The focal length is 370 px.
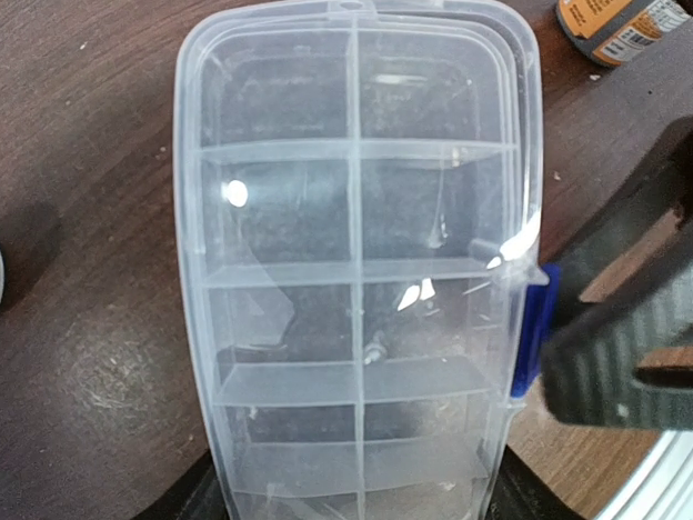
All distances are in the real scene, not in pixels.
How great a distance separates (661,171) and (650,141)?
13.8 centimetres

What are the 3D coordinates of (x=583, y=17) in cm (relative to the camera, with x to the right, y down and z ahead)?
(11.9, -12.4, 13.6)

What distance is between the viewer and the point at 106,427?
10.2 centimetres

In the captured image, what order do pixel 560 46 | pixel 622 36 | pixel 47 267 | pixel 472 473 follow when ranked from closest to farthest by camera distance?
pixel 472 473, pixel 47 267, pixel 622 36, pixel 560 46

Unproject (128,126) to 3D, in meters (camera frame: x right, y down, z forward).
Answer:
(-0.080, -0.049, 0.115)

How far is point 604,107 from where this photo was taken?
0.499 ft

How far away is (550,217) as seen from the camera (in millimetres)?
137

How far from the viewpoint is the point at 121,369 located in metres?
0.11

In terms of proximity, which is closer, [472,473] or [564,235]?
[472,473]

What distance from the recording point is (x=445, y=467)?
71 mm

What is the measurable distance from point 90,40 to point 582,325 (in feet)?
0.62

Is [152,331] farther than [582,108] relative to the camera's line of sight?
No

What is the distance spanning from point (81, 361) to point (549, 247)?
180 mm

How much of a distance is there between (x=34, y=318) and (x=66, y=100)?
0.278 ft

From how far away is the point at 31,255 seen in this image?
0.341ft

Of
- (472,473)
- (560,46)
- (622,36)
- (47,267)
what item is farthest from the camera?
(560,46)

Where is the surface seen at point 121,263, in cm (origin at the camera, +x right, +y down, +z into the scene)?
(-7.5, 0.1, 11.0)

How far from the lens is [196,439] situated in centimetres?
10.8

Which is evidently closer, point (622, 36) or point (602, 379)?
point (602, 379)

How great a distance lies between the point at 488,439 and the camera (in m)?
0.07

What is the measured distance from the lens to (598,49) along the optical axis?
14.4cm

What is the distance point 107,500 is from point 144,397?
48 mm

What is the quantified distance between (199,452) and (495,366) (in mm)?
99
